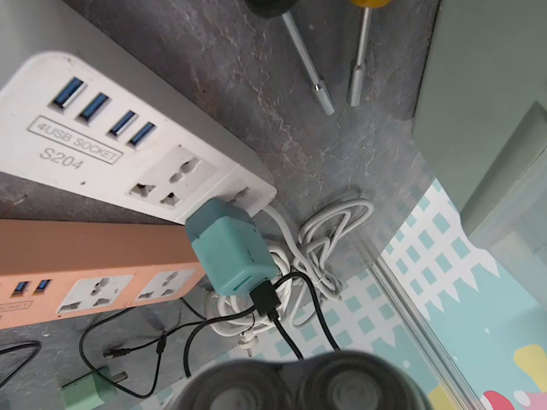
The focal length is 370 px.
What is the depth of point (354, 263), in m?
0.70
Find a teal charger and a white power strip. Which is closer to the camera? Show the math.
Teal charger: at (231, 249), depth ≈ 19.4 cm
White power strip: at (66, 116), depth ≈ 12.2 cm
Comparison: 12.2 < 19.4
Closer: white power strip
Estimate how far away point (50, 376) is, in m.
0.35
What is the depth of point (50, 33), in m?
0.11
